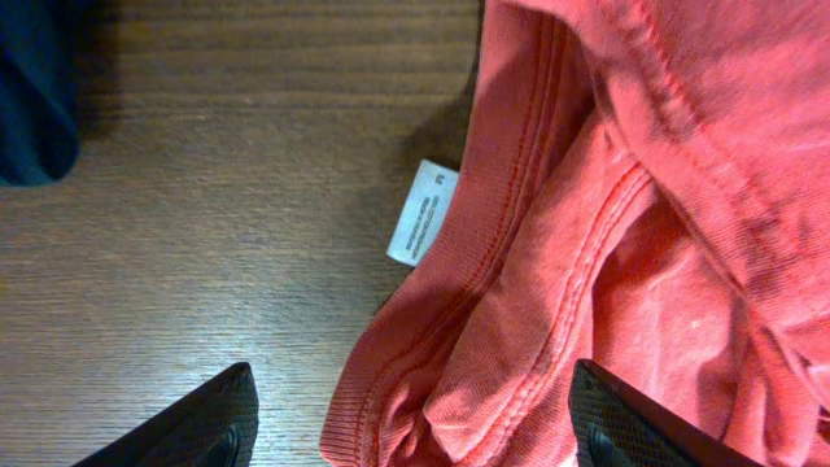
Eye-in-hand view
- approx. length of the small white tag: 3.3cm
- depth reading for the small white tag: 13.3cm
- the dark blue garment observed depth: 11.1cm
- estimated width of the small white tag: 1.3cm
